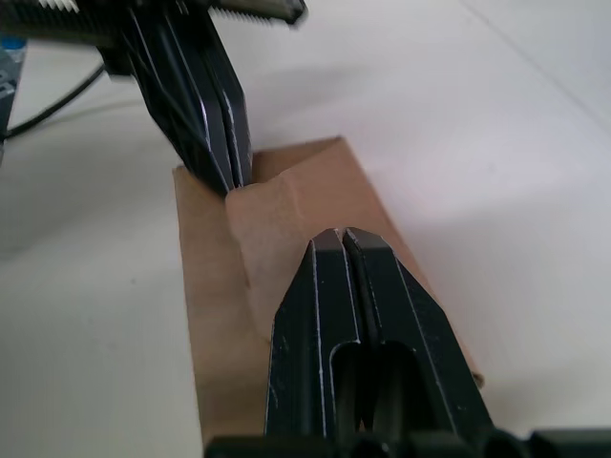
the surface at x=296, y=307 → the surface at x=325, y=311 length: 5 mm
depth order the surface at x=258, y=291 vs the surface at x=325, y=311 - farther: The surface at x=258, y=291
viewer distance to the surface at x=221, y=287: 110 mm
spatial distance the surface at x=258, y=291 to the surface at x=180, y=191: 55 mm
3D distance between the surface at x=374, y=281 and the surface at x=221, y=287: 56 mm
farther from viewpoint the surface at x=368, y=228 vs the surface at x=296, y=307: The surface at x=368, y=228
